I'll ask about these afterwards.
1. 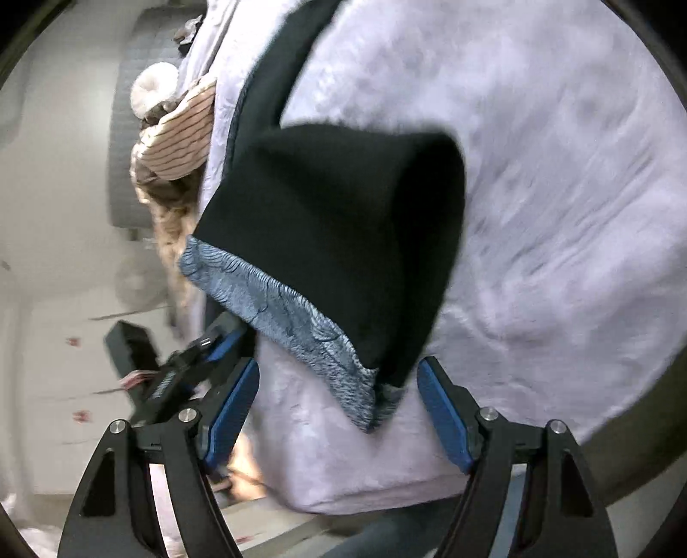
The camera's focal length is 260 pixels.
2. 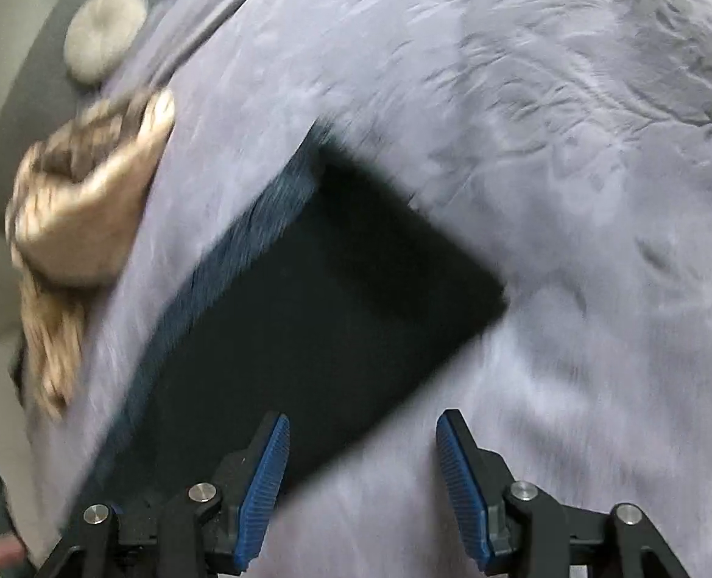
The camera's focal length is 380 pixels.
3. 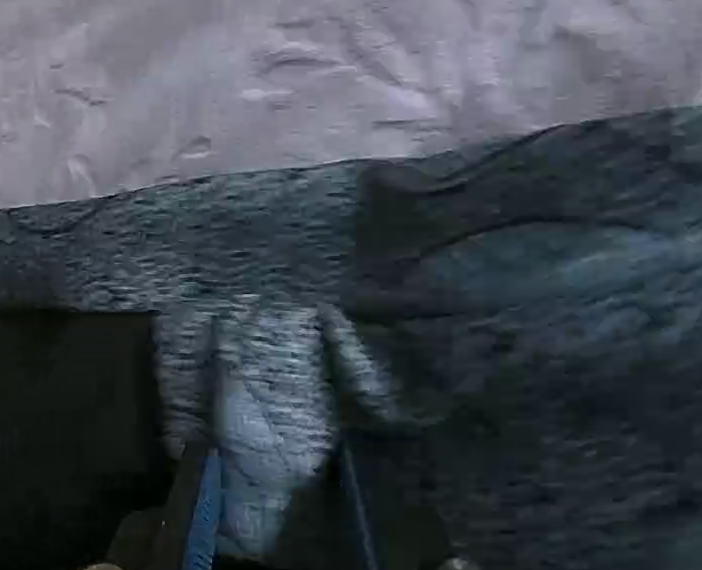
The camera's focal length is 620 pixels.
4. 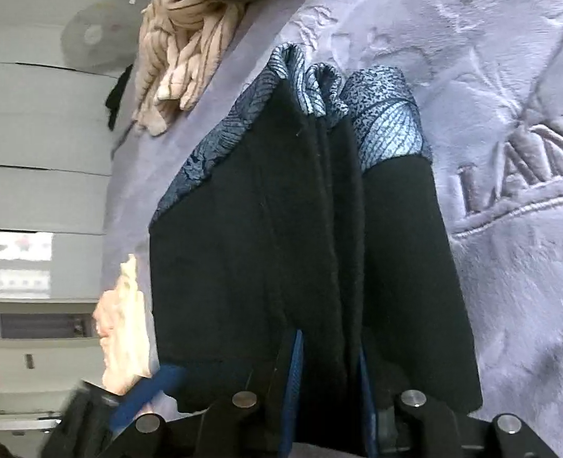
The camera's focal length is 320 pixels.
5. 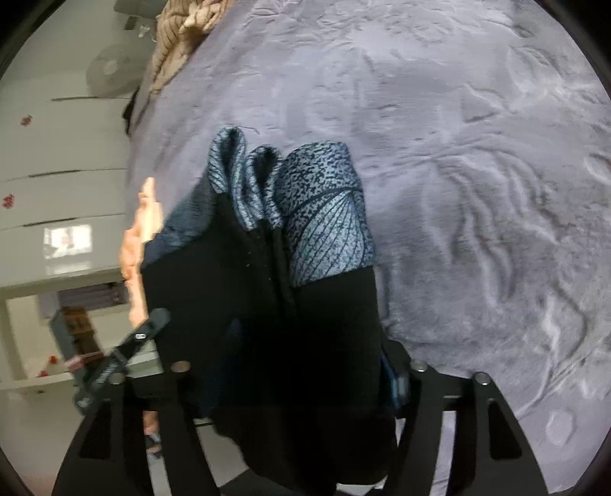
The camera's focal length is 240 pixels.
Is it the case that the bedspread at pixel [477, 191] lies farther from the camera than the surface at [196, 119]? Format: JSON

{"estimate": false}

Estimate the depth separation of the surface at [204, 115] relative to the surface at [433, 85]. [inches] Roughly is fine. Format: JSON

{"estimate_in": 5}

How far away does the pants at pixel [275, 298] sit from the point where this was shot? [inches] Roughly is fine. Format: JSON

{"estimate_in": 3}

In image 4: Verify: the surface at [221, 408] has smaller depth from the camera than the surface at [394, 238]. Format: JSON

{"estimate": true}

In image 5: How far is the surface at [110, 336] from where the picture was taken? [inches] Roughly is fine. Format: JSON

{"estimate_in": 82}

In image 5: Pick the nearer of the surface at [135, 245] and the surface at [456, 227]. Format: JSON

{"estimate": "surface at [456, 227]"}

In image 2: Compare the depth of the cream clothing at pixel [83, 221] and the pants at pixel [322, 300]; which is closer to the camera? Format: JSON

{"estimate": "pants"}

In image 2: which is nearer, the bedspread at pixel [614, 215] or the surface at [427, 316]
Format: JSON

{"estimate": "bedspread at pixel [614, 215]"}

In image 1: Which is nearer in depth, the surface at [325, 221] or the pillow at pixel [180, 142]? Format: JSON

{"estimate": "surface at [325, 221]"}

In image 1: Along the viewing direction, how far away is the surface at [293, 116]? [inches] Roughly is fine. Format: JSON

{"estimate_in": 7}

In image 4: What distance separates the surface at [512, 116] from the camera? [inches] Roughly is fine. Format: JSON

{"estimate_in": 4}

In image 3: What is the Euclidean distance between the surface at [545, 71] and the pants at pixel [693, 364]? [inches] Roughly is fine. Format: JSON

{"estimate_in": 2}

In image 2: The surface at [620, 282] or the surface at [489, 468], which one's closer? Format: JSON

{"estimate": "surface at [489, 468]"}

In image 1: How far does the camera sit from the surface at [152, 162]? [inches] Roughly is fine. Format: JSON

{"estimate_in": 14}

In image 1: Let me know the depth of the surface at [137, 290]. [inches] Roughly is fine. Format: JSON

{"estimate_in": 71}

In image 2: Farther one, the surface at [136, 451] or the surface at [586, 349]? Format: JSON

{"estimate": "surface at [136, 451]"}

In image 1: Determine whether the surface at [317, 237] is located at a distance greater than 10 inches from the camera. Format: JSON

{"estimate": false}

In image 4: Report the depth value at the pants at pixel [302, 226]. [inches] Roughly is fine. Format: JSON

{"estimate_in": 5}

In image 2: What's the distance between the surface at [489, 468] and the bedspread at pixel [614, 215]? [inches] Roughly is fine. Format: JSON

{"estimate_in": 4}

